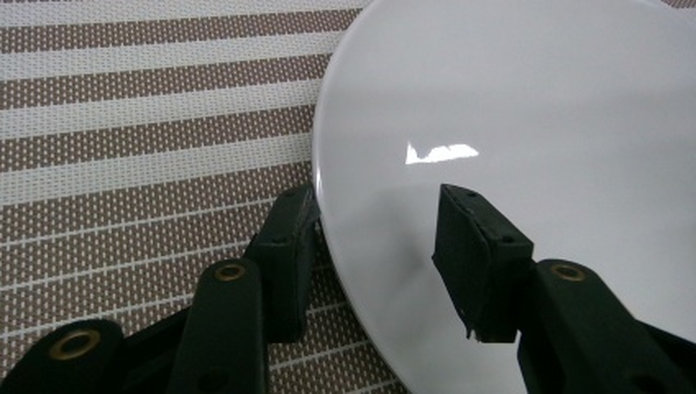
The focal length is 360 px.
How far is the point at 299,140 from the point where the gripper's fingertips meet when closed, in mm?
42

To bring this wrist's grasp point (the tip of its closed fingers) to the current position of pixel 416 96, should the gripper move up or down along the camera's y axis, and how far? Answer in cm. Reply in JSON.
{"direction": "up", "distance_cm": 4.2}

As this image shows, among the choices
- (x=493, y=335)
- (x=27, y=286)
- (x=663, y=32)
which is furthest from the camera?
(x=663, y=32)

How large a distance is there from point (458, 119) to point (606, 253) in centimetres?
7.0

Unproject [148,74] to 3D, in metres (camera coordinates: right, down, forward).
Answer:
(-0.072, -0.044, 0.128)

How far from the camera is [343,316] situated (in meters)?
0.110

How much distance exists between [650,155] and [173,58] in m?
0.196

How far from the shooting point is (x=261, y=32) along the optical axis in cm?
14.3

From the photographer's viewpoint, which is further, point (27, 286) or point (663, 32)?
point (663, 32)

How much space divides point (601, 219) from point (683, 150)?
6.1 cm

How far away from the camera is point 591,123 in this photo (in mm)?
148

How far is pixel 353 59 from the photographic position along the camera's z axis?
0.118 meters

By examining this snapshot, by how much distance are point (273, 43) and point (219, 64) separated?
0.023m

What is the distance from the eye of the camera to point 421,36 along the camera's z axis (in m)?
0.133

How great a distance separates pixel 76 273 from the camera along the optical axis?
10.3 cm

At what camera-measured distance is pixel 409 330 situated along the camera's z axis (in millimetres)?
89

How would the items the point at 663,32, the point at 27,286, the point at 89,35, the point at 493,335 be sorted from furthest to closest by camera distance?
the point at 663,32 > the point at 89,35 > the point at 27,286 > the point at 493,335

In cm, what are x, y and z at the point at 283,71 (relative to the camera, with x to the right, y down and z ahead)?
(-2.5, -4.9, 13.8)

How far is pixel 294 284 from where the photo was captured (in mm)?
73

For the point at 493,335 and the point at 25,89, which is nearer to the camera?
the point at 493,335

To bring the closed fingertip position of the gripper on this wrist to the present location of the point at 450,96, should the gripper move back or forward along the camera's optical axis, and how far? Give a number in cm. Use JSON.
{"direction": "forward", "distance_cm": 2.0}

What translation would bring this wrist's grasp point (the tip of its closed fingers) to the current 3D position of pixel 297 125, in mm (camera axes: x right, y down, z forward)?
(-29, -33, 19)

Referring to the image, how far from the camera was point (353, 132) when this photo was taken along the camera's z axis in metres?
0.109

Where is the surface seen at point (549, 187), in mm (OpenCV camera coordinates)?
(74, -3, 130)

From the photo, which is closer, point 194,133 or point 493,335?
point 493,335

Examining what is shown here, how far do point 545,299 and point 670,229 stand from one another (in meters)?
0.114

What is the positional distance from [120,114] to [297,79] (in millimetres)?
63
